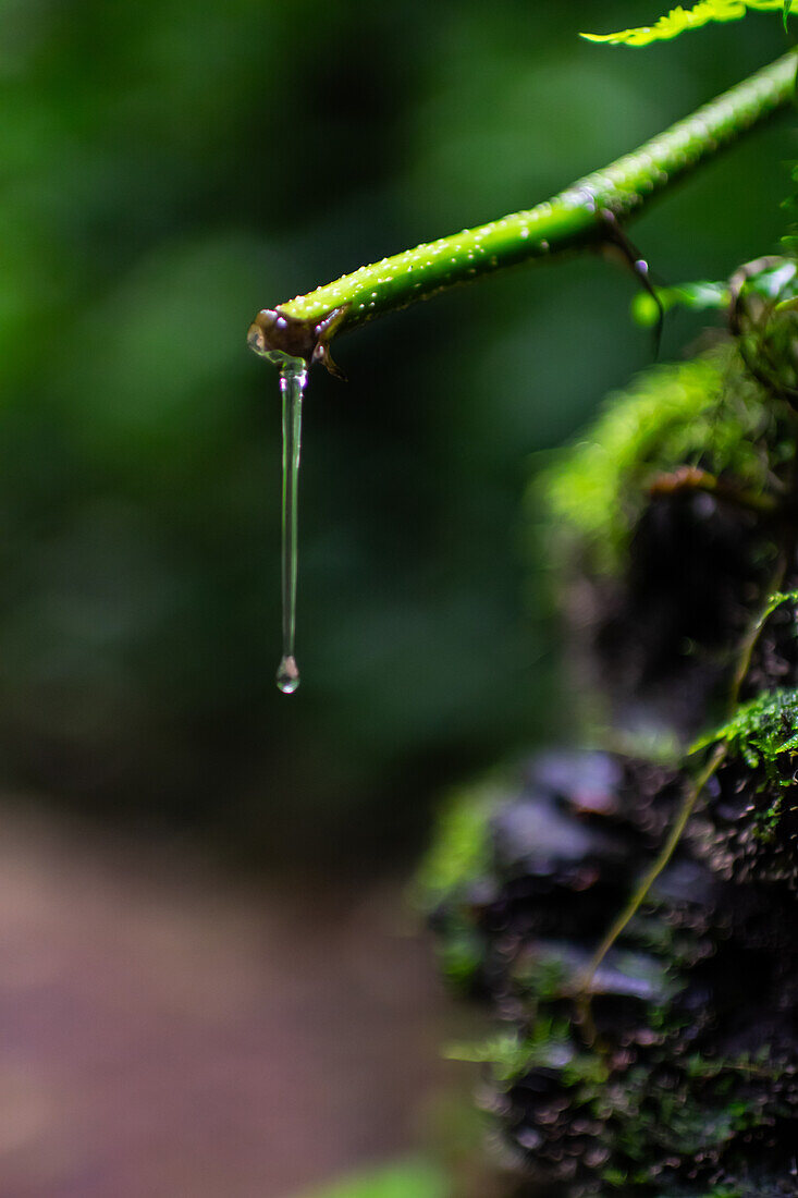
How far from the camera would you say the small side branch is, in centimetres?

The small side branch sits about 22.1 cm away.

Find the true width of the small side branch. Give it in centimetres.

Close to 0.8 cm.

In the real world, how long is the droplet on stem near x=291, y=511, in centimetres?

It measures roughly 5.6 cm.

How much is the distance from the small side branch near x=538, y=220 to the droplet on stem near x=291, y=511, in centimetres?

Somewhere around 6.5 cm.

